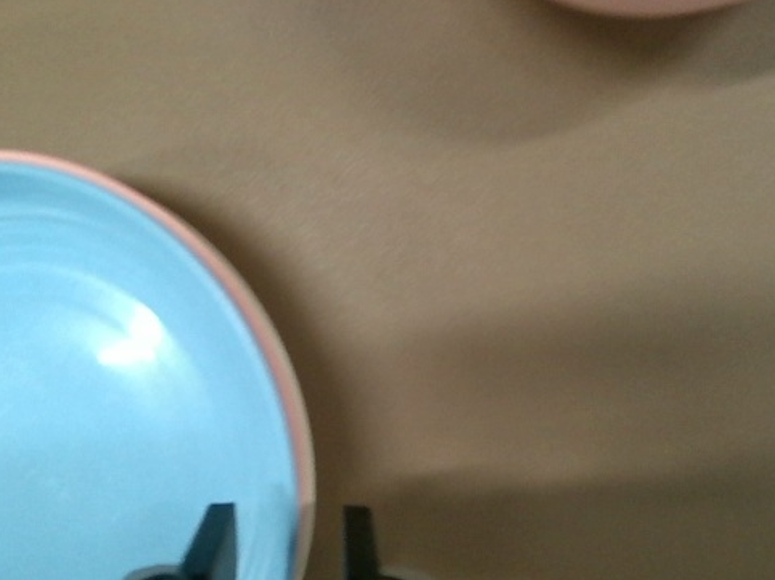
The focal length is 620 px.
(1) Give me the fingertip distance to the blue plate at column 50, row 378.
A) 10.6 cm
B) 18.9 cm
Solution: A
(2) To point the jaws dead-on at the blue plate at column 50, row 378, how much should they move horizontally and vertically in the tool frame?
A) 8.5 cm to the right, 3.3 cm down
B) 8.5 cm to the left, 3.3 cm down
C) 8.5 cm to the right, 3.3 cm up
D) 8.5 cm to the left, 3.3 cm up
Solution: D
